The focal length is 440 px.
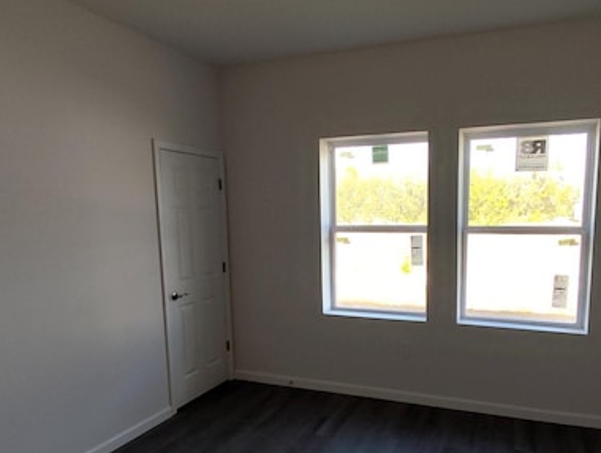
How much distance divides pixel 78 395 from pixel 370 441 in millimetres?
1872

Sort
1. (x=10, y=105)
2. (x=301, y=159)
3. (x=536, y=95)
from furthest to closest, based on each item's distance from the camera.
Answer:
(x=301, y=159), (x=536, y=95), (x=10, y=105)

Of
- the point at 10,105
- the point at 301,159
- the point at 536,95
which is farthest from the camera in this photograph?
the point at 301,159

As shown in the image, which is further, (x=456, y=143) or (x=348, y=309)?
(x=348, y=309)

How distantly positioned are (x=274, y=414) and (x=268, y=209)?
1.68m

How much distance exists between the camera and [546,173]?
3024 millimetres

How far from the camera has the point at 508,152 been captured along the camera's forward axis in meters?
3.12

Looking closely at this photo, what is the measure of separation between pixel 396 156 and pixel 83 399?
2762 millimetres

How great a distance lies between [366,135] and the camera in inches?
138

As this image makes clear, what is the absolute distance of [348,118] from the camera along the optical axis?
11.6ft

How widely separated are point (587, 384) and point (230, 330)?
2912mm

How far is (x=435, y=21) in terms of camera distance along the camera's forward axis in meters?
2.95

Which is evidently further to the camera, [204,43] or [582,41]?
[204,43]

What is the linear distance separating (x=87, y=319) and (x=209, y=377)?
4.45ft

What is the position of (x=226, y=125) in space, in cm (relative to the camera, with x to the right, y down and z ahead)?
(-61, -84, 401)

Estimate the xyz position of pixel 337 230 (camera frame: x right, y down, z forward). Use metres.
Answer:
(0.33, 0.05, 3.77)

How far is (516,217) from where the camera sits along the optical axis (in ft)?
10.1

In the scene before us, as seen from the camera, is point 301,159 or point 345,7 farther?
point 301,159

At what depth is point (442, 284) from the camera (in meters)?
3.23

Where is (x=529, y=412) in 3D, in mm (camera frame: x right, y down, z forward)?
(1677, 1361, 2970)

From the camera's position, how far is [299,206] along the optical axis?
375cm

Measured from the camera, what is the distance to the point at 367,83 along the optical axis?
3464 millimetres

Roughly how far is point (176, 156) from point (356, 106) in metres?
1.43
